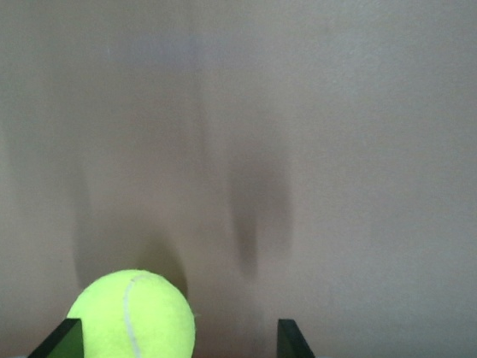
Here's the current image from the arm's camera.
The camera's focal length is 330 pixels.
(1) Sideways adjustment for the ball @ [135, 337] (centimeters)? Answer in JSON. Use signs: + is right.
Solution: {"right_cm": -2.0}
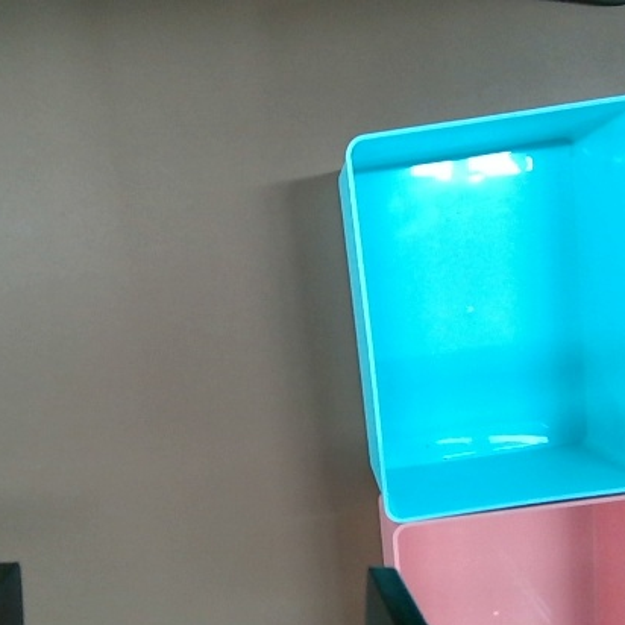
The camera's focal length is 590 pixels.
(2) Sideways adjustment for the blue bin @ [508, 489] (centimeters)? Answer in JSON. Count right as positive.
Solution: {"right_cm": 24.7}
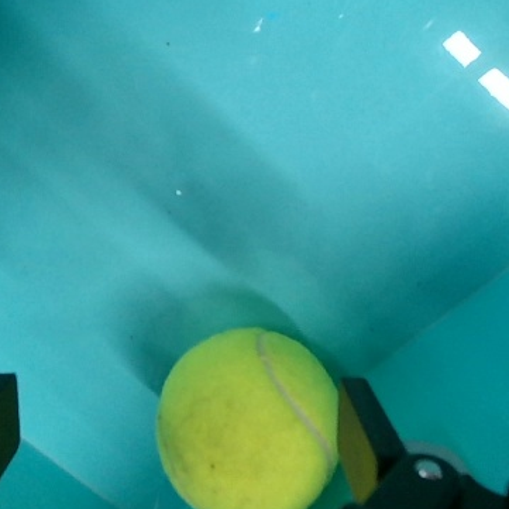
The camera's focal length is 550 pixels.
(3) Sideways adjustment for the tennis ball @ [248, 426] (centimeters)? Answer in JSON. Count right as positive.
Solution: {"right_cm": 2.0}
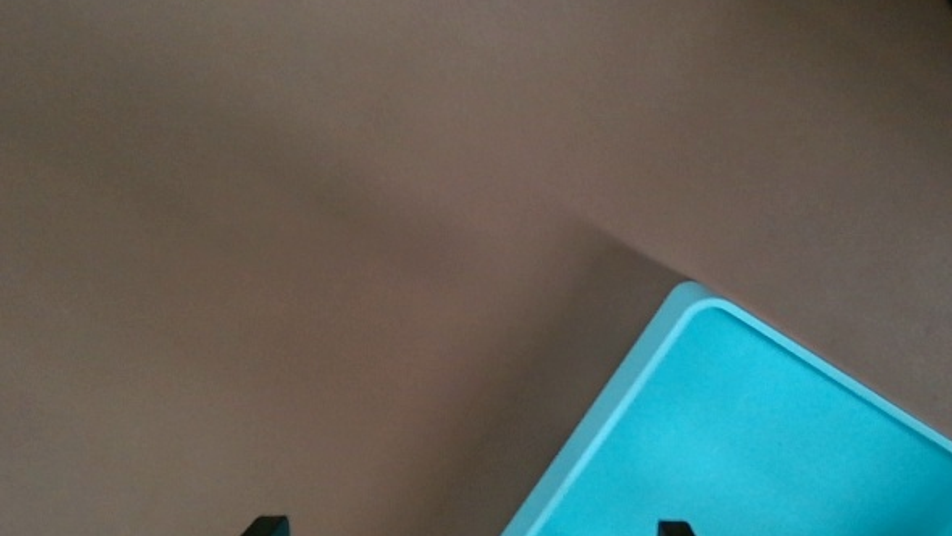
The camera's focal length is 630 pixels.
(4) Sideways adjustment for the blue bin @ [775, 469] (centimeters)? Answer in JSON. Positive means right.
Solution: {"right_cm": 16.4}
